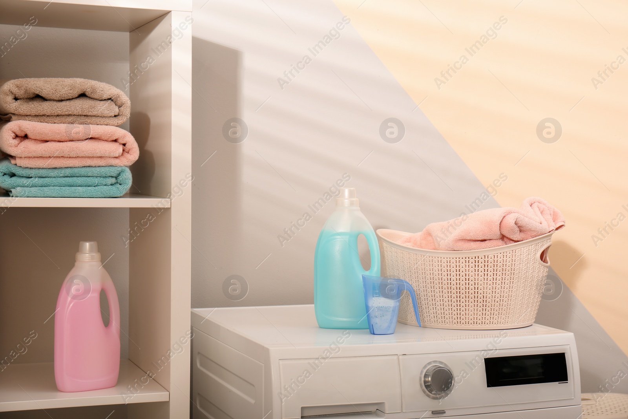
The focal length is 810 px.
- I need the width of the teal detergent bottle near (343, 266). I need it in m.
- around 0.13 metres
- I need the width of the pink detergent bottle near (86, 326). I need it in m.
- around 0.13 metres
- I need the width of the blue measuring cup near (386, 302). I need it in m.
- around 0.11 metres
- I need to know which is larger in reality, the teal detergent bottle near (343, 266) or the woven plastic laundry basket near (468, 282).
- the woven plastic laundry basket
